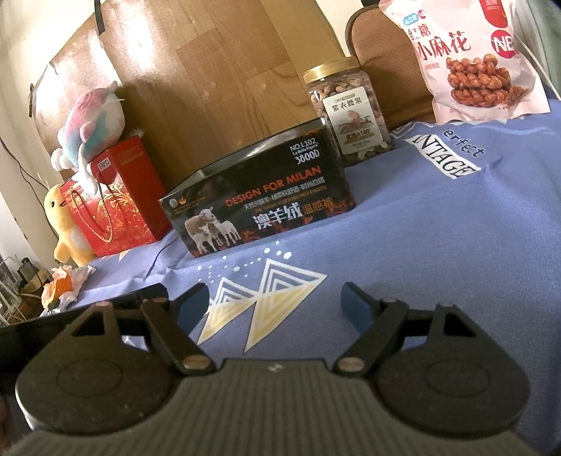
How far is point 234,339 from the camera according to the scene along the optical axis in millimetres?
168

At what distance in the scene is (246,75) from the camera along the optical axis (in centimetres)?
39.9

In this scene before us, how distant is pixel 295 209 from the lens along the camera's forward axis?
0.252 meters

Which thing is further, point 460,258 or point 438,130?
point 438,130

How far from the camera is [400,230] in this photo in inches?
7.18

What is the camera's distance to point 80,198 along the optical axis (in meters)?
0.426

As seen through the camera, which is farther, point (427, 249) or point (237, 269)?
point (237, 269)

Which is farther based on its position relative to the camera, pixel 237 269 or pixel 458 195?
pixel 237 269

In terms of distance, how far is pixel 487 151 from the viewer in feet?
0.656

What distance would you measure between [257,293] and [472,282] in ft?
0.501

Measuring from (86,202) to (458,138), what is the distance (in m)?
0.630

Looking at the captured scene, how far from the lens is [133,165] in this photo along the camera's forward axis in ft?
1.376

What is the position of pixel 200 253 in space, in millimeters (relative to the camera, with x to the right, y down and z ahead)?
(-86, 33, 301)

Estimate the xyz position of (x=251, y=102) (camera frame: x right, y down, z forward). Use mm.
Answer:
(-38, -216, 427)

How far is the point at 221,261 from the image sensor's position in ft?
0.857

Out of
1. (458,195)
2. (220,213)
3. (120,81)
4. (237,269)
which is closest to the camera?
(458,195)

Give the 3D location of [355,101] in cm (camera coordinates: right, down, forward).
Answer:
(11.1, -16.8, 31.5)

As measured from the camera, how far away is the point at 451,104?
310mm

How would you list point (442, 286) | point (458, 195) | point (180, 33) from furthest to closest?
point (180, 33) > point (458, 195) > point (442, 286)

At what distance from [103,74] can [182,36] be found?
0.205m

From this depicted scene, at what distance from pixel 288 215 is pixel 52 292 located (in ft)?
1.559

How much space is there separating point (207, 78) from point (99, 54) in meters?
0.279

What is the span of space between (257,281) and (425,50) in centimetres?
39.4
